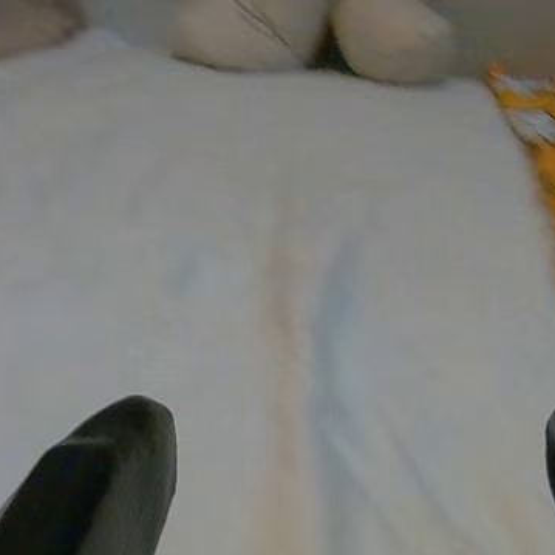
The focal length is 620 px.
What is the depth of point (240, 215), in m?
0.51
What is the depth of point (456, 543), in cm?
26.0
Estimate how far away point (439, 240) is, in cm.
50.2
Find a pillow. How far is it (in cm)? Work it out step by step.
Pixel: (396, 42)
Edges: (339, 42), (453, 42)
Size in the image = 453 - 339 = 114 px
Physical size ≈ 18.2 cm
Distance from the camera = focal length * physical size / size in the image = 620 * 18.2 / 114 = 99.0 cm
